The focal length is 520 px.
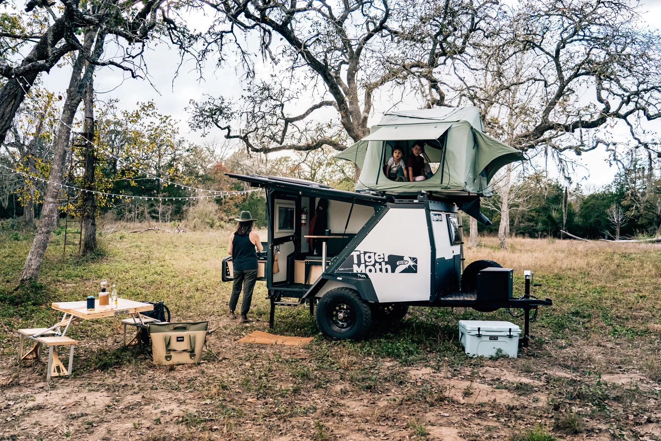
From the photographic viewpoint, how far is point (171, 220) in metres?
41.3

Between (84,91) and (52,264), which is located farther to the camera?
(52,264)

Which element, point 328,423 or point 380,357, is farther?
point 380,357

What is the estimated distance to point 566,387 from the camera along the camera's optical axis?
19.7 ft

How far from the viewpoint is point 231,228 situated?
37.6 meters

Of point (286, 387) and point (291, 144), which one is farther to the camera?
point (291, 144)

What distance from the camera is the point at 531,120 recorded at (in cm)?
1462

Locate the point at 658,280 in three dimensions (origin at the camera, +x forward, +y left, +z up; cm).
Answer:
(1453, -921, -169)

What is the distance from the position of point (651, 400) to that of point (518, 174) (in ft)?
61.4

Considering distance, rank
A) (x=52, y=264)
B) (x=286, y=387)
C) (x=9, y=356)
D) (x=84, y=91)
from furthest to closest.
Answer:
1. (x=52, y=264)
2. (x=84, y=91)
3. (x=9, y=356)
4. (x=286, y=387)

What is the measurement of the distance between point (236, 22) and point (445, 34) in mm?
5617

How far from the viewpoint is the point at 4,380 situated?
243 inches

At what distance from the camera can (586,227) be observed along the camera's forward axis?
133 ft

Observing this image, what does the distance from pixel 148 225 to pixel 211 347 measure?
28452 millimetres

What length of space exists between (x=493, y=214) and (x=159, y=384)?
42.9 meters

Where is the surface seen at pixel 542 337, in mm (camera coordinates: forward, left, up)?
(8625, -3525, -1940)

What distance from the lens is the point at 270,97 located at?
1614cm

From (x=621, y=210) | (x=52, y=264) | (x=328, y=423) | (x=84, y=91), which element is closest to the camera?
(x=328, y=423)

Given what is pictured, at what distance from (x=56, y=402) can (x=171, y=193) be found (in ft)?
128

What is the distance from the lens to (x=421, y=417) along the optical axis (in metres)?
5.12

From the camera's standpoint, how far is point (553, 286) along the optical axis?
13719 mm

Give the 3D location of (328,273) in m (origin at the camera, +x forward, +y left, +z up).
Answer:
(8.18, 0.03, -0.84)

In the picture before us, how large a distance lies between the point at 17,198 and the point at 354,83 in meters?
37.6
